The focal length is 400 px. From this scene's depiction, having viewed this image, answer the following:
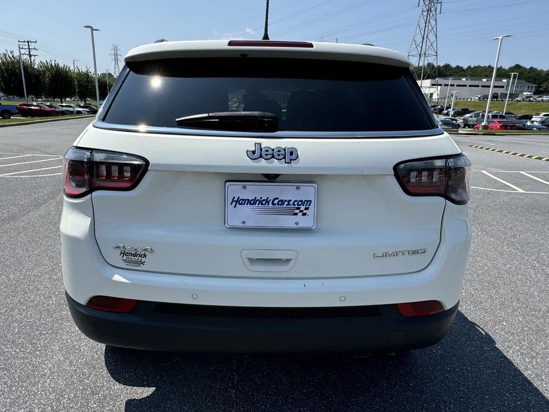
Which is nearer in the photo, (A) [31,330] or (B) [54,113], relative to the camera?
(A) [31,330]

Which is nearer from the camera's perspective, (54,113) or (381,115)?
(381,115)

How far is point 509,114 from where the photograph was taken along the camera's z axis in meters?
53.4

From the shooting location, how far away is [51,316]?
2815 millimetres

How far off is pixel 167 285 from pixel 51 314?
173 centimetres

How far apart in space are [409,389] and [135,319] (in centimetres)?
157

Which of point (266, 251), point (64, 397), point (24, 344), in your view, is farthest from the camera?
point (24, 344)

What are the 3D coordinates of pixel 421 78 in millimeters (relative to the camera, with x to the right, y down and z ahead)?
(21144, -18462, 59044)

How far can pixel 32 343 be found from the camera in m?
2.49

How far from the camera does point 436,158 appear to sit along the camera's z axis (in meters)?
1.77

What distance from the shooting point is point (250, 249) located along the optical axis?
1669mm

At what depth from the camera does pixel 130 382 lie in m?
2.20

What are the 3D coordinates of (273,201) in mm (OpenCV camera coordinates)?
(-8, -19, 1666)

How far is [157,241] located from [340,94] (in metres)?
1.09

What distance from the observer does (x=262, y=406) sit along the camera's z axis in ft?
6.83

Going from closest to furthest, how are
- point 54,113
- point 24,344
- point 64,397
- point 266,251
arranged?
point 266,251
point 64,397
point 24,344
point 54,113

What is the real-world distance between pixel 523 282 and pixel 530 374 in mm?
1532

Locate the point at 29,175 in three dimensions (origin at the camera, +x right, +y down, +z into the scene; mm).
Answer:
(-5161, -641, 8094)

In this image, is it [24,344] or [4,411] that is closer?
[4,411]

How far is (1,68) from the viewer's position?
157 feet

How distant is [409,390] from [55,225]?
4.43 metres

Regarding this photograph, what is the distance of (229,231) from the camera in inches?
66.2

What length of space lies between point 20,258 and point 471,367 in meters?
3.96
